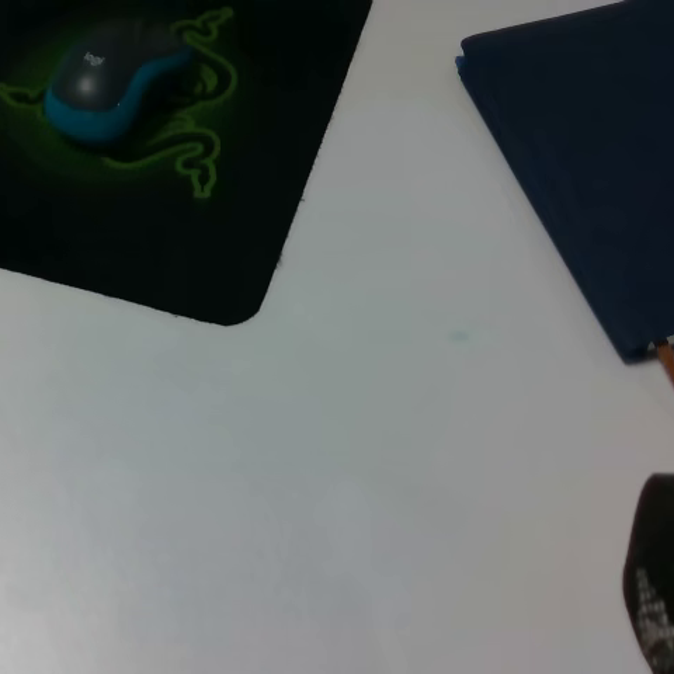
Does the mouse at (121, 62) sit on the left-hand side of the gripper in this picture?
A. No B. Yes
B
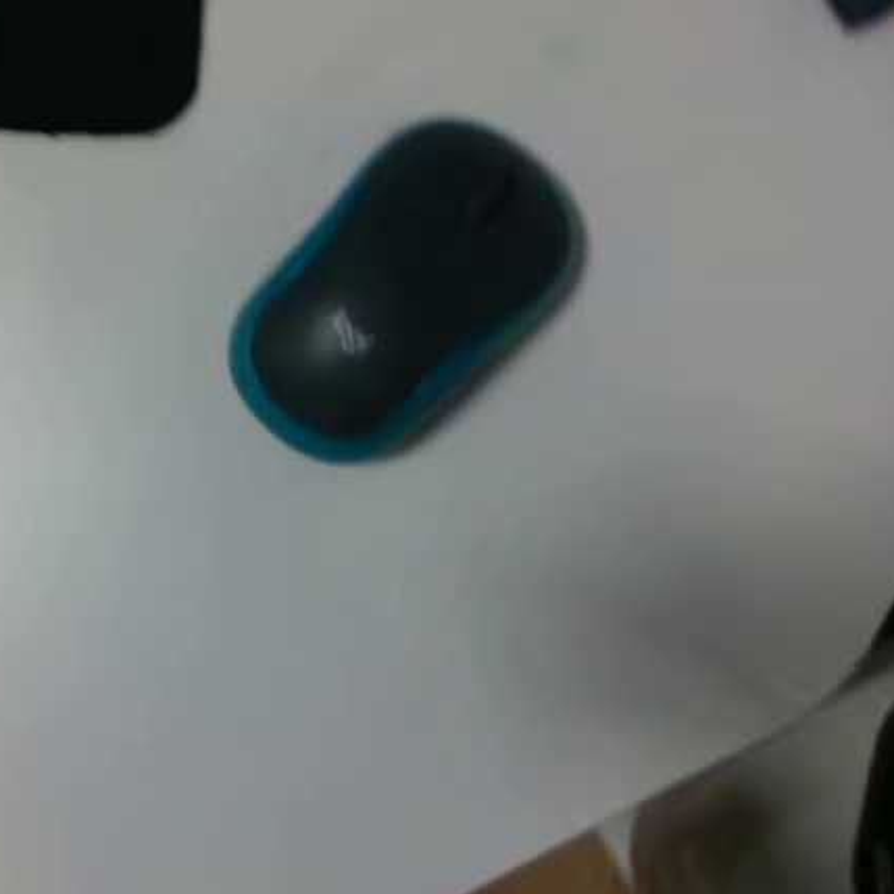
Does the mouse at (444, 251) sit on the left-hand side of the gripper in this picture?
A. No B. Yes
A
